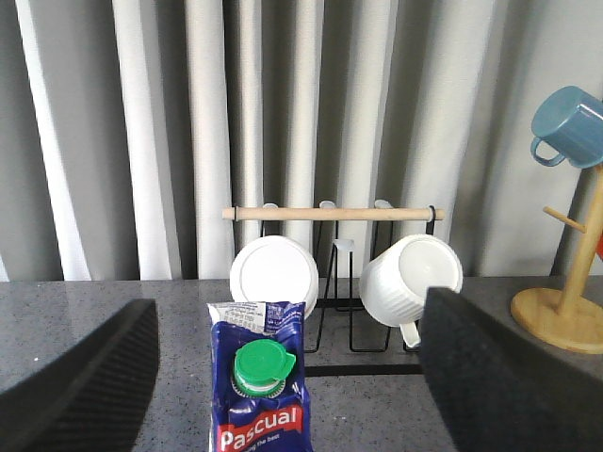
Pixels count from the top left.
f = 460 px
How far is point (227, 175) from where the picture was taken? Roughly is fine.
24 inches.
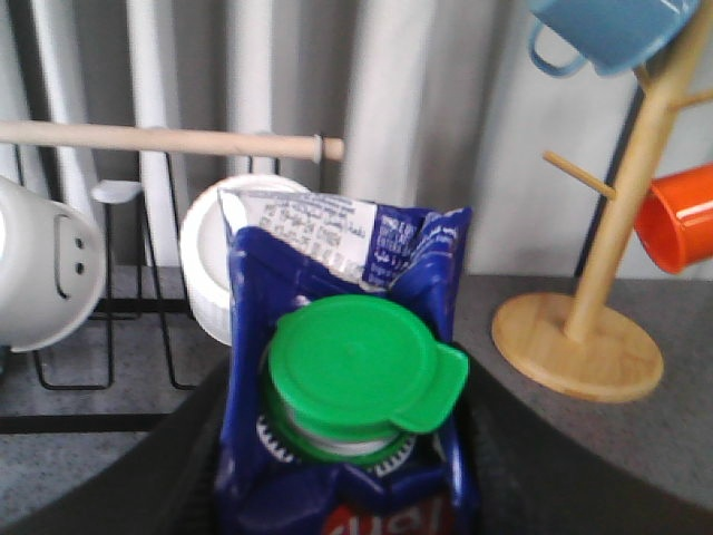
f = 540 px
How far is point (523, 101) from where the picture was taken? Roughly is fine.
19 inches.
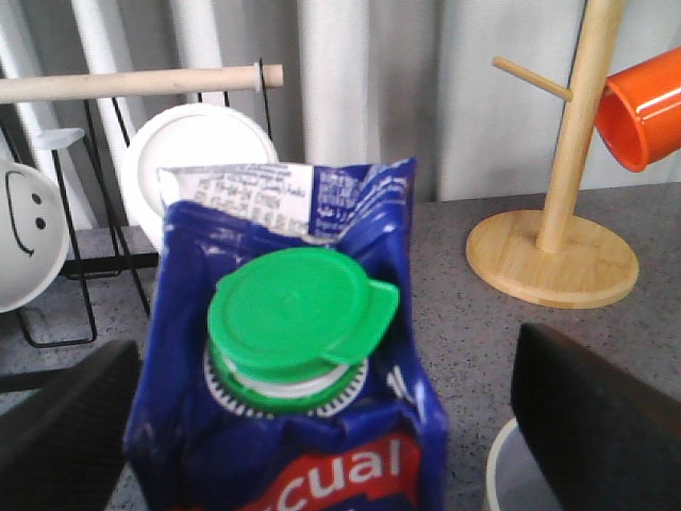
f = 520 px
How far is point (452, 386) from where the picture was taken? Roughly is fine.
13 inches.
